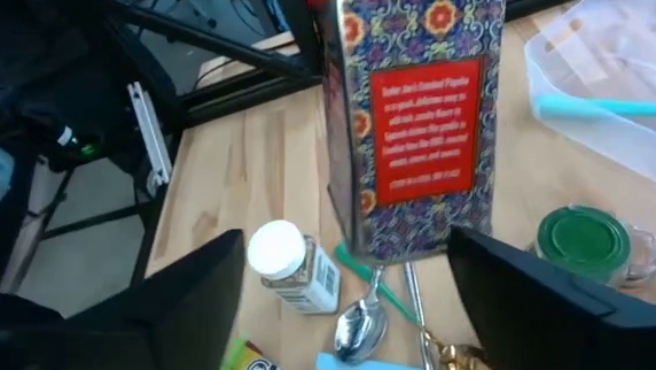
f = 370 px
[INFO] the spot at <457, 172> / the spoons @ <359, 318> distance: 242 mm.
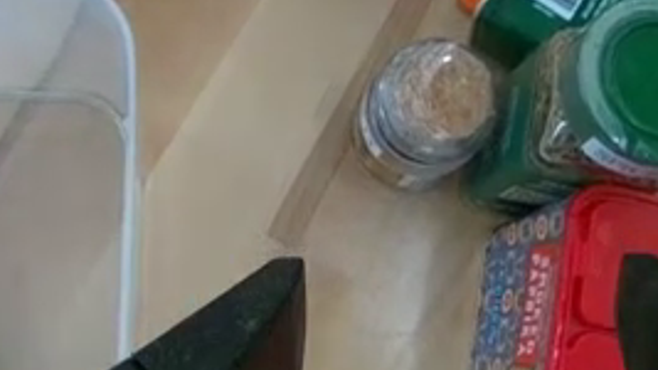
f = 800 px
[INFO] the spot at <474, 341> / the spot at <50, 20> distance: 186 mm.
